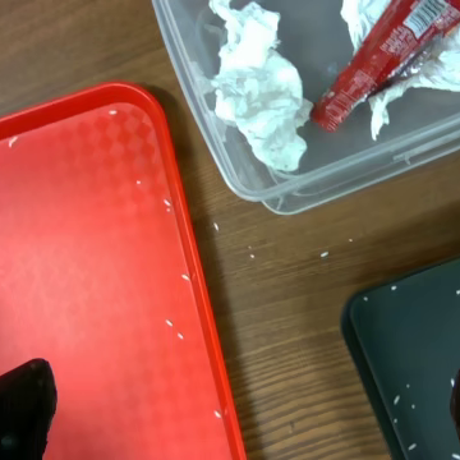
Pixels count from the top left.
Query: Side of the red sachet with respect to the end effector: left or right?
Result: Relative to the gripper, the red sachet is on the right.
Query: Side of the black tray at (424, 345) with respect to the end effector: left or right?
Result: Relative to the gripper, the black tray is on the right.
Query: Please report the distance between the lens and the black tray.
Result: Seen from the camera, the black tray lies at a depth of 0.311 m.
